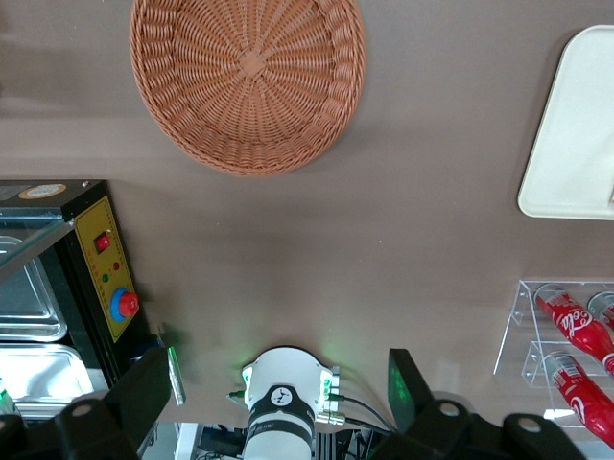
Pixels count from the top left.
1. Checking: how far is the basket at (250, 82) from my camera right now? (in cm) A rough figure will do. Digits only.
51
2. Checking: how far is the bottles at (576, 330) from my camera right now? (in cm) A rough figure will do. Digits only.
57
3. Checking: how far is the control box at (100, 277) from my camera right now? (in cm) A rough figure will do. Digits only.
58
